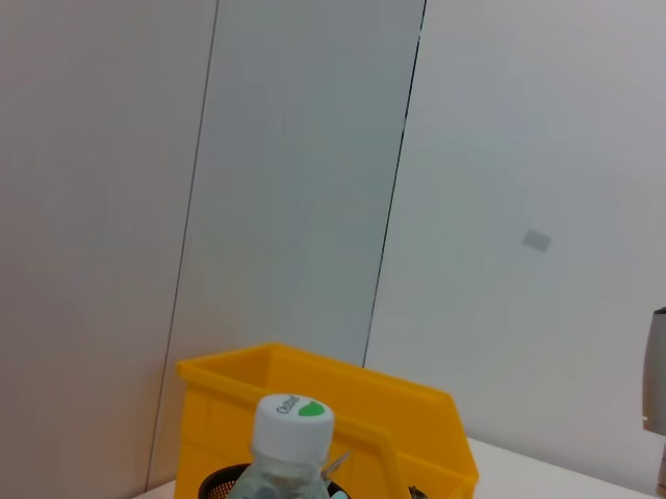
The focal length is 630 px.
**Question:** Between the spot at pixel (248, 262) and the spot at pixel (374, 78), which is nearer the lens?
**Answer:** spot at pixel (248, 262)

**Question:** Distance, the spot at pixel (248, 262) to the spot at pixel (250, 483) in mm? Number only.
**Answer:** 371

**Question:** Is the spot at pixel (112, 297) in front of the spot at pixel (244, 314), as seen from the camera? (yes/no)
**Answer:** Yes

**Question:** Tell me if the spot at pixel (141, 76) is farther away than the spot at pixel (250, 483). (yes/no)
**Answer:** Yes

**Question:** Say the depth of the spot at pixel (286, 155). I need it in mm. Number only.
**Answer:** 638

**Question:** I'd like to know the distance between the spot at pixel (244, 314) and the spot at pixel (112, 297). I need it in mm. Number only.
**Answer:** 172

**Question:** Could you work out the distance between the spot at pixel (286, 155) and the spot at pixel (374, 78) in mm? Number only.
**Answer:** 205

